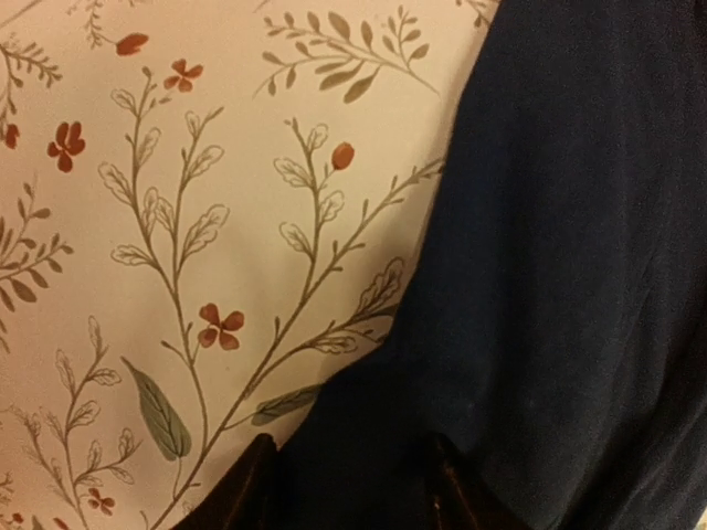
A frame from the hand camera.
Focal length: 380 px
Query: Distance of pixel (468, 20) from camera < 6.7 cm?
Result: No
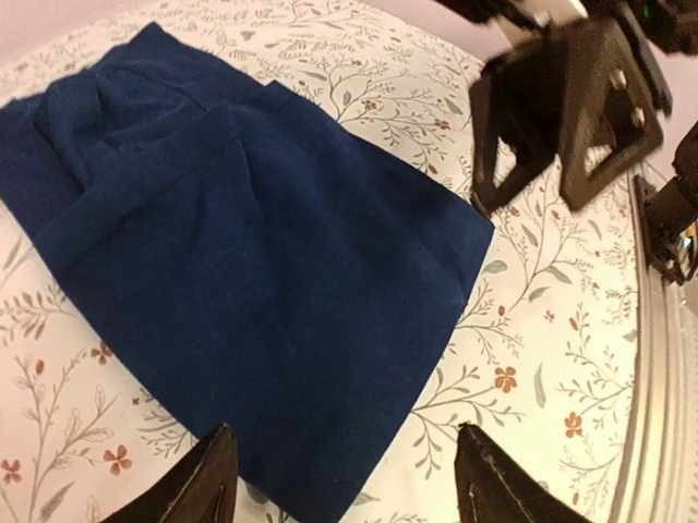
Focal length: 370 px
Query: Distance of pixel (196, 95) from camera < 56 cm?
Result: Yes
